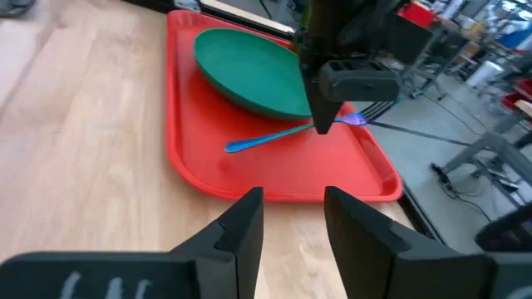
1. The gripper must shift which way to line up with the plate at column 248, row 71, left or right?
left
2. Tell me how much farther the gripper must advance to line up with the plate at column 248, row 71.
about 41.1 cm
